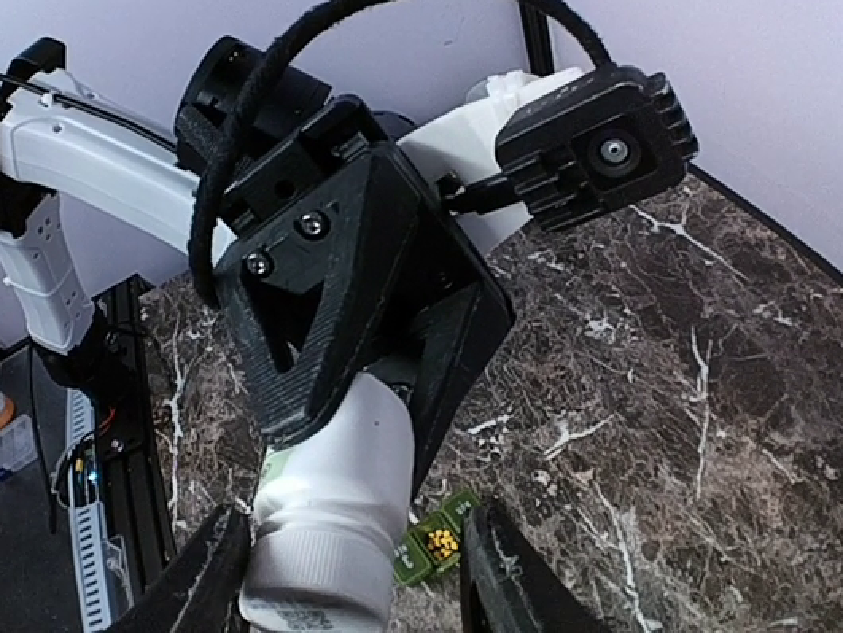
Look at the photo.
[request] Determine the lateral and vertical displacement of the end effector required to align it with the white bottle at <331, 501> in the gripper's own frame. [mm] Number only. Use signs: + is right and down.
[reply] -4, -11
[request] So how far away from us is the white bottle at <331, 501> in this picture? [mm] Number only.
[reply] 87
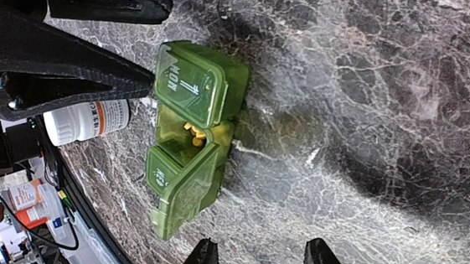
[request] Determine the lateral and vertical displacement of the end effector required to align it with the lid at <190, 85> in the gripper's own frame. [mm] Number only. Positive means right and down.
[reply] -30, -45
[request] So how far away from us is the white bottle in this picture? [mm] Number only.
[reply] 168
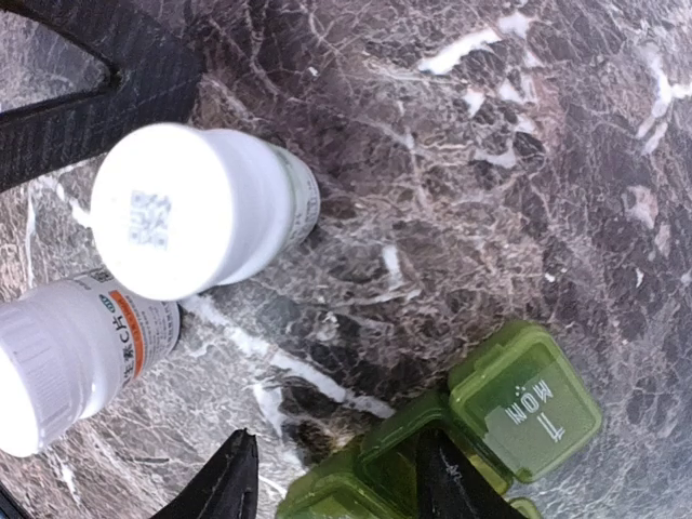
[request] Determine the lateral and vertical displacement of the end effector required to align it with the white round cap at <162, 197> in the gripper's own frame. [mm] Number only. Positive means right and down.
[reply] -24, -75
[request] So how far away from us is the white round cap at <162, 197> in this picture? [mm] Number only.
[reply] 46
